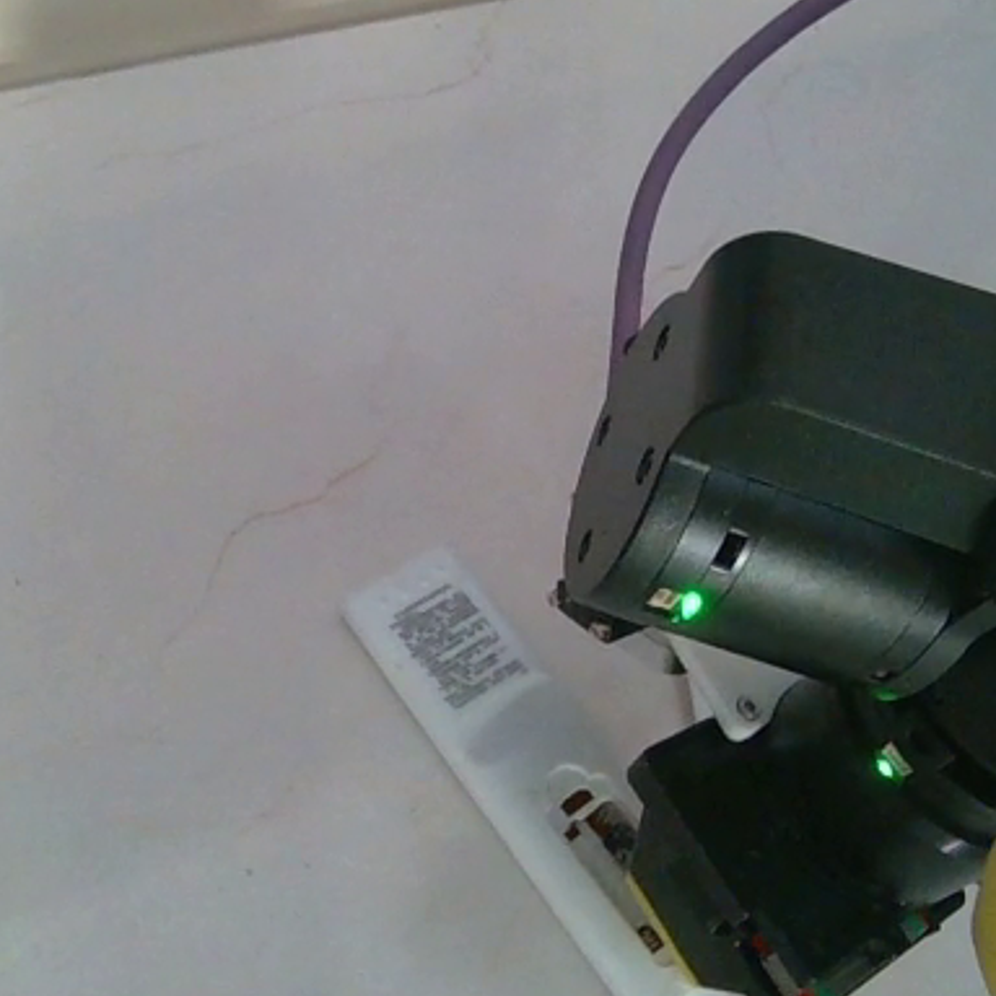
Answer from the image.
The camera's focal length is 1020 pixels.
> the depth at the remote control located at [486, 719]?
about 362 millimetres
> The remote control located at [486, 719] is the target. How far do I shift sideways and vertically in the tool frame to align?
right: 11 millimetres and down: 152 millimetres
